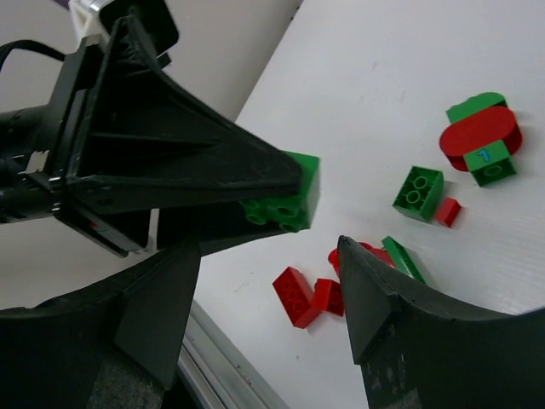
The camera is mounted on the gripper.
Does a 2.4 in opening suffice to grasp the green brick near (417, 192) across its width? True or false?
true
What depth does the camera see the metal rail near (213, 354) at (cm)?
I'd estimate 45.2 cm.
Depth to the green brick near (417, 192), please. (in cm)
It's 32.3 cm away.
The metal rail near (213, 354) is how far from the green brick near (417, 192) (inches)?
About 13.3 in apart.
